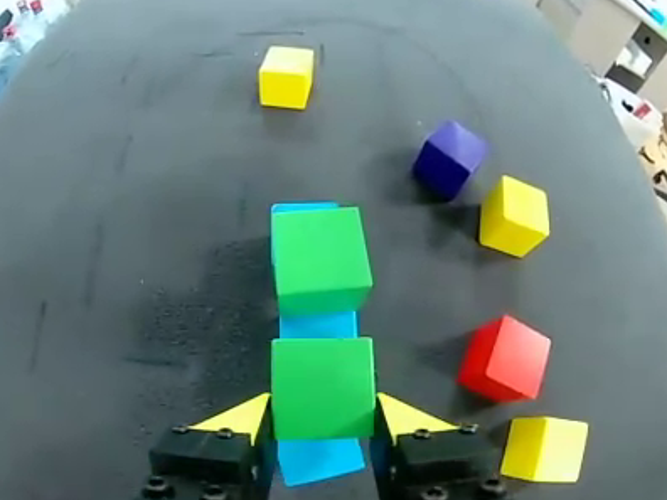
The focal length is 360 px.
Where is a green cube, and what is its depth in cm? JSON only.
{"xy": [324, 379], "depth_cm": 9.9}
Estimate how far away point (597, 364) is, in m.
0.167
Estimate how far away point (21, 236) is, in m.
0.170
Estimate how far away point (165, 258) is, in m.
0.173
